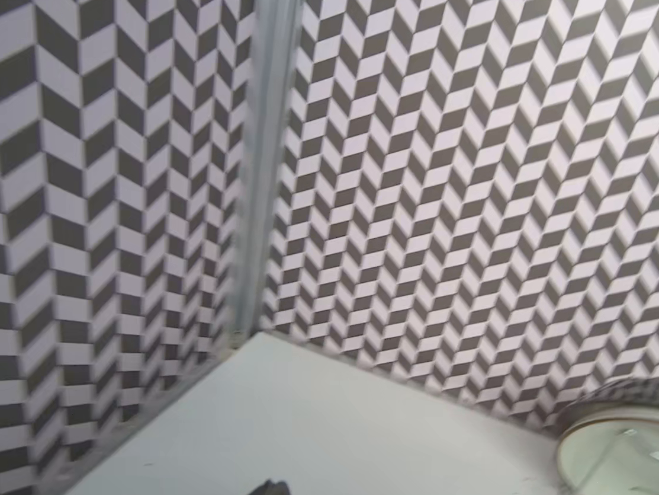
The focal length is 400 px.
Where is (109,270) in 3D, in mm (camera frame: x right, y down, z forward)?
(-169, 18, 389)

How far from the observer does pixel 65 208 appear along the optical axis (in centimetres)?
33.9

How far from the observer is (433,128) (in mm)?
414

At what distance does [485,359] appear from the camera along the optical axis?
1.562 feet

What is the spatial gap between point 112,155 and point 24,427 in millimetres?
201

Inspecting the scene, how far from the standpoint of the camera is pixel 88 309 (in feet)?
1.27

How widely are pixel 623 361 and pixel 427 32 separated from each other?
414 mm

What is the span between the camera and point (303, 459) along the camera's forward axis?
1.355 feet

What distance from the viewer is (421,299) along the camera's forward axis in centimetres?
48.6

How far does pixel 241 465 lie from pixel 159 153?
270mm

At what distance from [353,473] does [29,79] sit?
0.37 meters

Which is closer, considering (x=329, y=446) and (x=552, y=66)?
(x=552, y=66)

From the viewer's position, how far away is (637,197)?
345 millimetres

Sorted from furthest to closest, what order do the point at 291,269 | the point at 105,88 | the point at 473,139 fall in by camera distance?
the point at 291,269
the point at 473,139
the point at 105,88

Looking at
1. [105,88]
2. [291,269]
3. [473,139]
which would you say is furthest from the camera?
[291,269]

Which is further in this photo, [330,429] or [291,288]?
[291,288]

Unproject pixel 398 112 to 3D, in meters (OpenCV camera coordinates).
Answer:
(0.077, -0.134, 0.425)

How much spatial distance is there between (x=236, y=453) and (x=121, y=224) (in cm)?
21.5

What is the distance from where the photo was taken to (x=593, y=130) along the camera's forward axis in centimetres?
34.8

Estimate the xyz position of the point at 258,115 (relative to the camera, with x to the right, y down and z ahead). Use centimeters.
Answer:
(-7.0, -13.4, 48.1)

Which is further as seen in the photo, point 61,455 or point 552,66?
point 61,455

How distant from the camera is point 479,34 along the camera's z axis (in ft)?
1.22

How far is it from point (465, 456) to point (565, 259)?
0.24 meters
